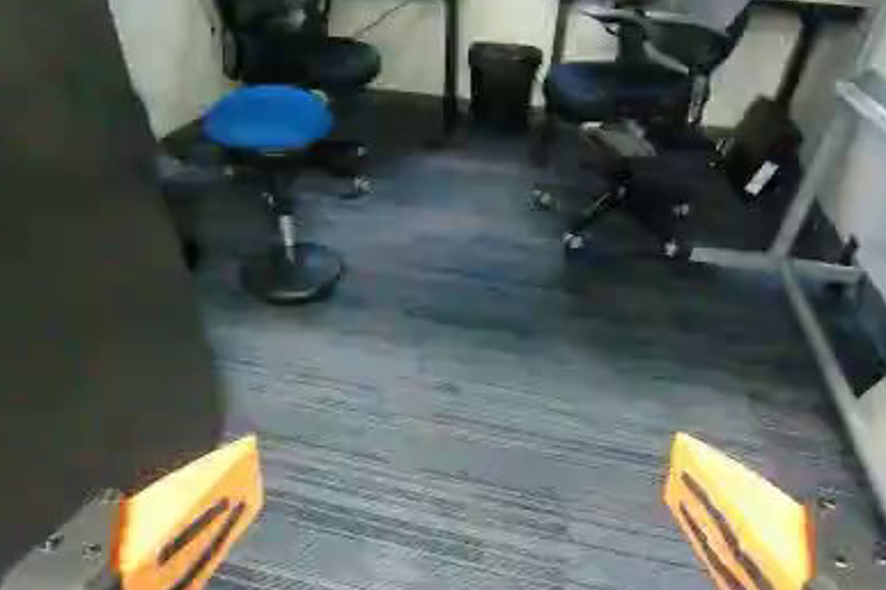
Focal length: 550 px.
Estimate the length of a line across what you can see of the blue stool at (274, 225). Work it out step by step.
True span ~ 60.8 cm
Edge pixels: (264, 85), (281, 302)
Span in pixels = sqrt((281 - 264)**2 + (302 - 85)**2) = 218 px
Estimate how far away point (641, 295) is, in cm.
181.4
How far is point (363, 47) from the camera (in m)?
2.220
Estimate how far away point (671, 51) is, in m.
1.792
